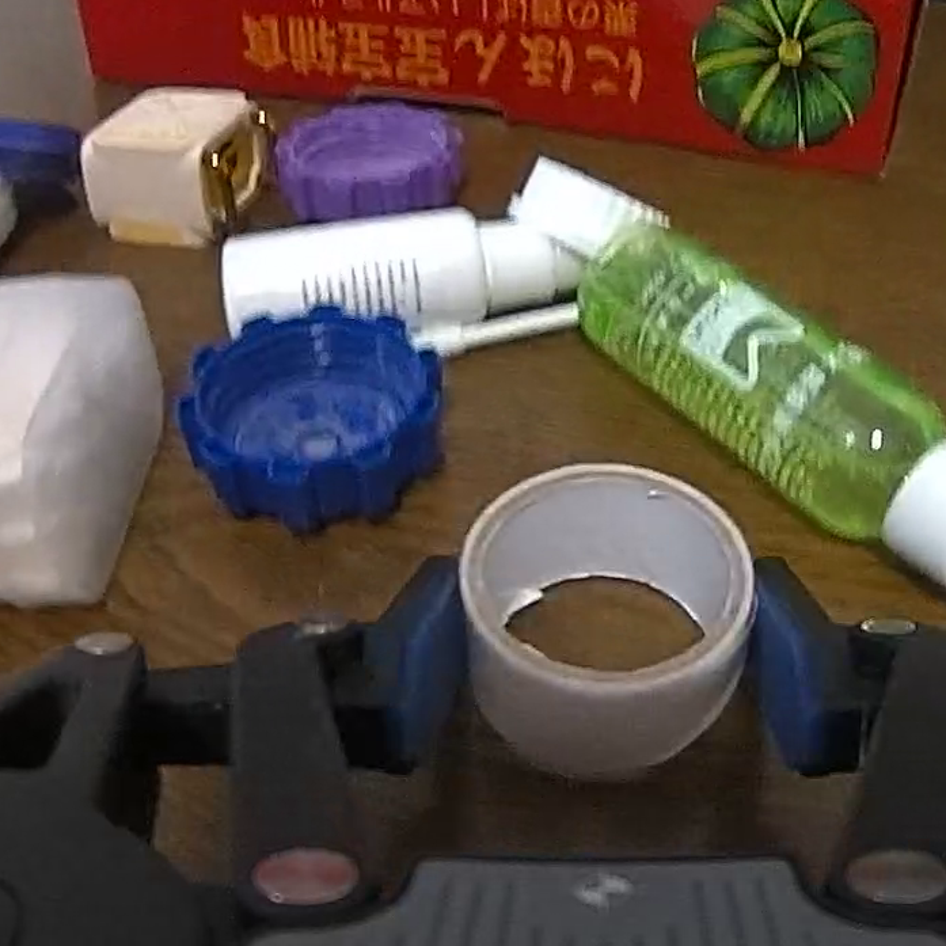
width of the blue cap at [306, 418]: 5.1 cm.
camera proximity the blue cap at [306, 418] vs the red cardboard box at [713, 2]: The blue cap.
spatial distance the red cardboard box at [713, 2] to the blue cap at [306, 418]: 18.4 cm.
